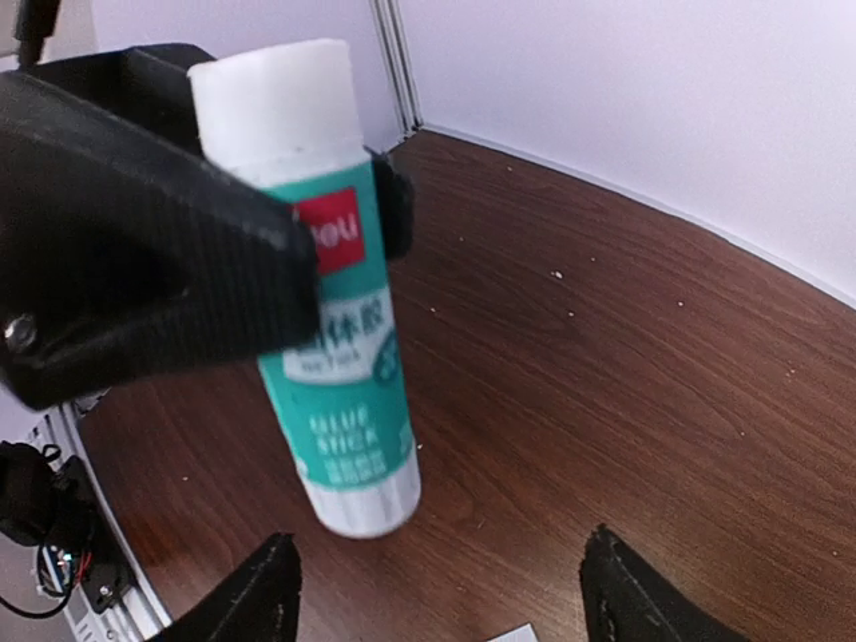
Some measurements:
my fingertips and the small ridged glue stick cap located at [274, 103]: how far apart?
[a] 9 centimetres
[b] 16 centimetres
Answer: a
